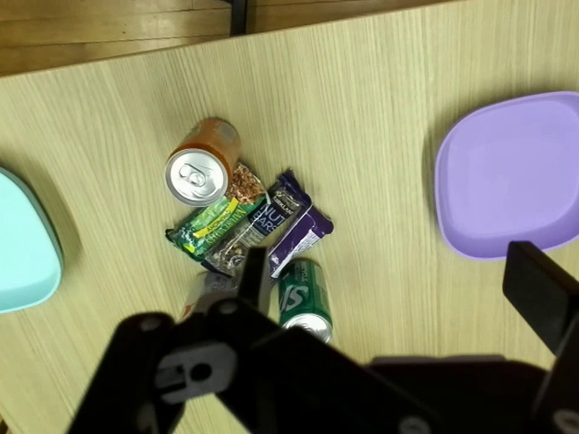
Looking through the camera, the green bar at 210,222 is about 48.0 cm away.
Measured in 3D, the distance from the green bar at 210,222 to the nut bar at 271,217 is 6.6 cm.
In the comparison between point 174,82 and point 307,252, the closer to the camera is point 174,82.
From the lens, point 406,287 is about 54.7 cm away.
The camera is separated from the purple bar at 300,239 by 49.5 cm.
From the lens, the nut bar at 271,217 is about 48.5 cm away.
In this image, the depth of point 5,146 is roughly 47.5 cm.
